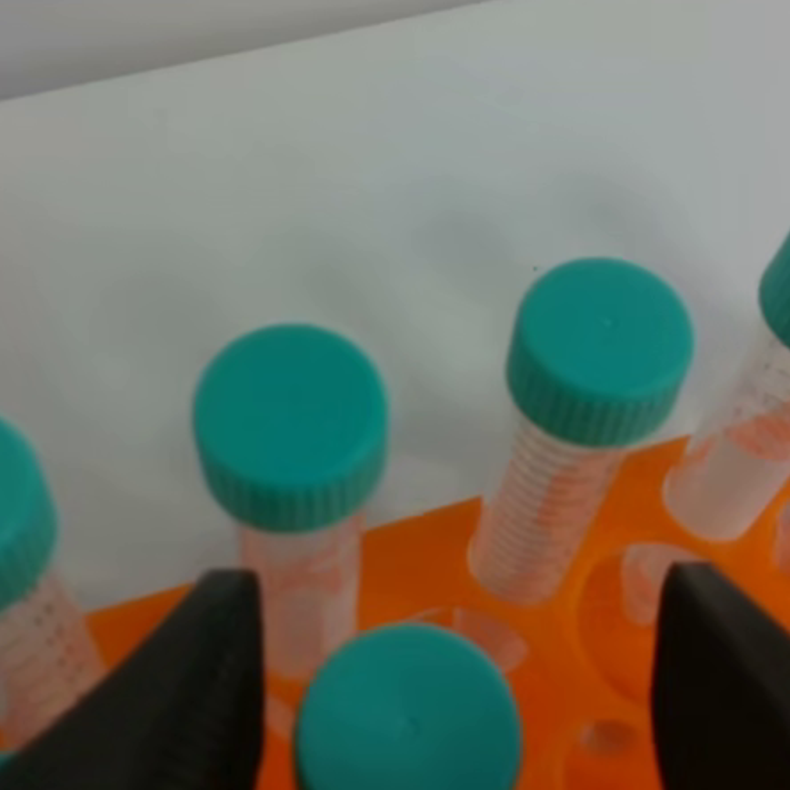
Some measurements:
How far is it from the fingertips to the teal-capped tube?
About 1.2 in straight-line.

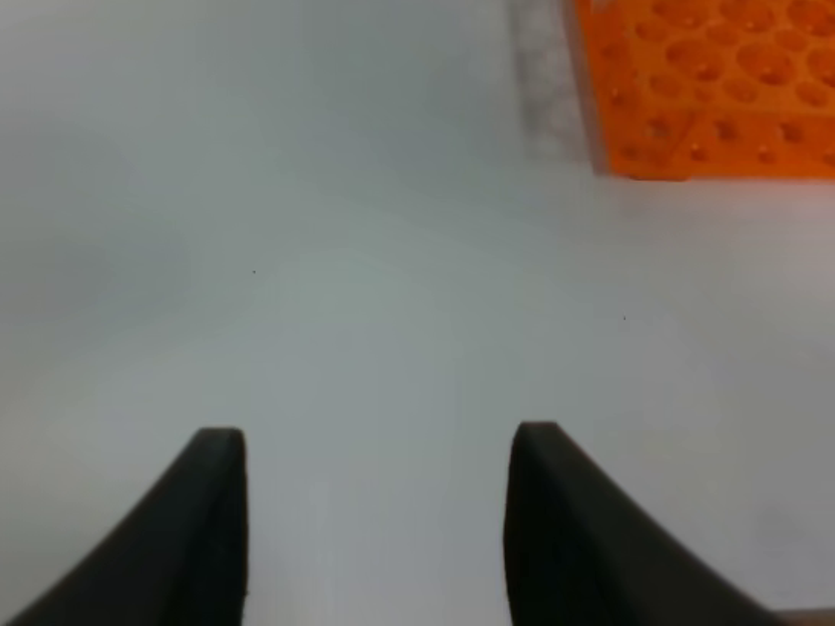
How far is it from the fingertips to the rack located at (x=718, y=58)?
About 16.6 in straight-line.

